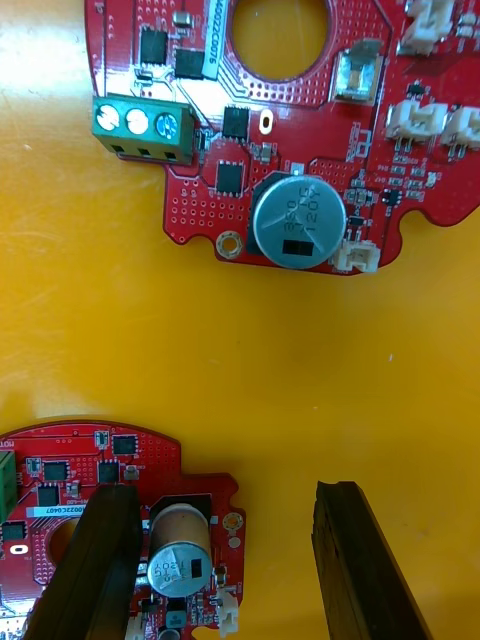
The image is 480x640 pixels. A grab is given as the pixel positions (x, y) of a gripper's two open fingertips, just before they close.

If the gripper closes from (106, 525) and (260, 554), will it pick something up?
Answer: Yes

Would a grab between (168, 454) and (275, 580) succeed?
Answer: No

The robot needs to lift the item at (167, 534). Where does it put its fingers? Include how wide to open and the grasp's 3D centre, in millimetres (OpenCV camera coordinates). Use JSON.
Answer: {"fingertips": [[109, 528], [256, 555]], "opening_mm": 40, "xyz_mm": [-13, 62, 104]}

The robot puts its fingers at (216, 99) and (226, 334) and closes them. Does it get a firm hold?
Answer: No

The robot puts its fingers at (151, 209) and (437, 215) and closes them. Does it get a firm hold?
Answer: Yes

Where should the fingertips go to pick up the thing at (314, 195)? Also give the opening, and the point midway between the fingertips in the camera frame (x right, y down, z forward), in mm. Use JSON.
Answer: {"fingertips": [[255, 304], [332, 123]], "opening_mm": 38, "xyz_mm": [12, -18, 79]}

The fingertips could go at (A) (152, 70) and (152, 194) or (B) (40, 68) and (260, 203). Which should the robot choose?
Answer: A

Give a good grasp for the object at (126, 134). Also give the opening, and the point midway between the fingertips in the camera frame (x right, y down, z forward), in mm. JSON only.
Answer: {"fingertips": [[150, 216], [152, 42]], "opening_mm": 32, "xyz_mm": [-15, -34, 76]}

